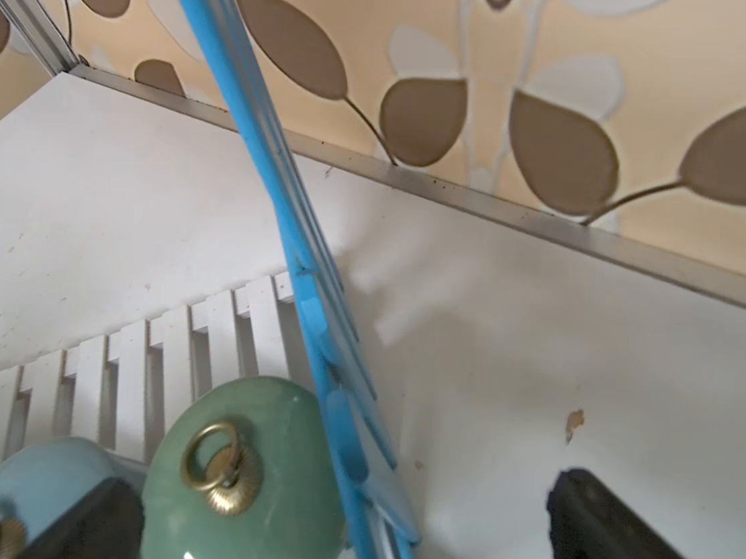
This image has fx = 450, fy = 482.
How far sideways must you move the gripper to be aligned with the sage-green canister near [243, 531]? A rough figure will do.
left: 33mm

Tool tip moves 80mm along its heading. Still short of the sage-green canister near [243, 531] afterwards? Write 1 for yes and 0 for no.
0

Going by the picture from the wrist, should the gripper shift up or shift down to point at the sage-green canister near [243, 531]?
down

